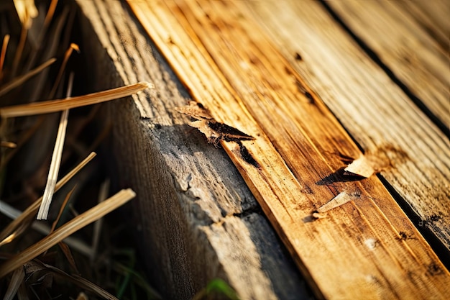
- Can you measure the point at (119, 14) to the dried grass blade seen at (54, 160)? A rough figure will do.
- 4 inches
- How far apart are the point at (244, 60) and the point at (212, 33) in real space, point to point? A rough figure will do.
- 1 inch
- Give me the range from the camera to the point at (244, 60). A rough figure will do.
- 15 inches
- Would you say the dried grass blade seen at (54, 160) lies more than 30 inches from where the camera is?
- No
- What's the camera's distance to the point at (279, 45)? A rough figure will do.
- 15 inches
